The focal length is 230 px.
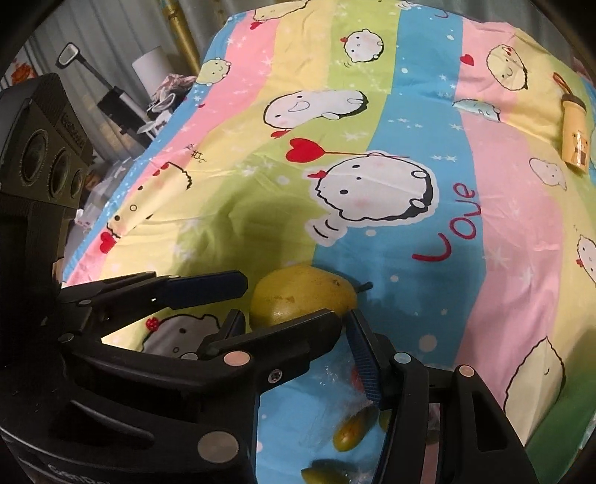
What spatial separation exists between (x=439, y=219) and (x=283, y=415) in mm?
179

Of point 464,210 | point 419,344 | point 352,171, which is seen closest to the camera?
point 419,344

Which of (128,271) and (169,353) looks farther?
(128,271)

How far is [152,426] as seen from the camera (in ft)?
0.094

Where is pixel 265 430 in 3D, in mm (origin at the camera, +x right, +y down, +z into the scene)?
(-21, 120, 123)

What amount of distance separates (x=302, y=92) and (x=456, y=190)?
0.321m

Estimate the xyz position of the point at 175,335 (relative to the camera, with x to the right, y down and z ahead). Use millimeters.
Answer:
(-92, 62, 151)

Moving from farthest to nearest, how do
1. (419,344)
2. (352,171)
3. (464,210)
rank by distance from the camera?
(352,171)
(464,210)
(419,344)

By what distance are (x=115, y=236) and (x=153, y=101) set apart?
0.532 metres

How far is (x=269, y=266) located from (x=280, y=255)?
1.1 centimetres

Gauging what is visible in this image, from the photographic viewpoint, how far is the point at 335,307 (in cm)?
11.0

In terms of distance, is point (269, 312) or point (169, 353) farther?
point (169, 353)

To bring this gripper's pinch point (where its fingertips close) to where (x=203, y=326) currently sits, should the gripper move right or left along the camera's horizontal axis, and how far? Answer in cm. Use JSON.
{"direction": "left", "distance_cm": 7.2}

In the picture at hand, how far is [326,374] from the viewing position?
13.5 centimetres

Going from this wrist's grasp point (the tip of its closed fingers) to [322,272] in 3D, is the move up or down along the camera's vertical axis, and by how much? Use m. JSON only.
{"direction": "up", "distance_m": 0.027}

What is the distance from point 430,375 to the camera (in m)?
0.065

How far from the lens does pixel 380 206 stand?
16.7 centimetres

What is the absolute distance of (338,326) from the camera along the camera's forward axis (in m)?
0.090

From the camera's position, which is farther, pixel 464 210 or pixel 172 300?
pixel 464 210

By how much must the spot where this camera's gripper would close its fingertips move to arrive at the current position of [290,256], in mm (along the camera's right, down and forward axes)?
(-5, -36, 37)

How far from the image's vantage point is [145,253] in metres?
0.205

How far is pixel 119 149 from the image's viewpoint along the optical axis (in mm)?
1332

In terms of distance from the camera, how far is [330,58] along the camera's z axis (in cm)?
31.6

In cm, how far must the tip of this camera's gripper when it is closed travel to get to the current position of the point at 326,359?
3.8

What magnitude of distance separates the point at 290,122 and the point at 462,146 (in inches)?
9.19

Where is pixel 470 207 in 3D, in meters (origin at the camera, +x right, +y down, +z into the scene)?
(0.147, -0.040, 0.150)

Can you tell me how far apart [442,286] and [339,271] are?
7.1 cm
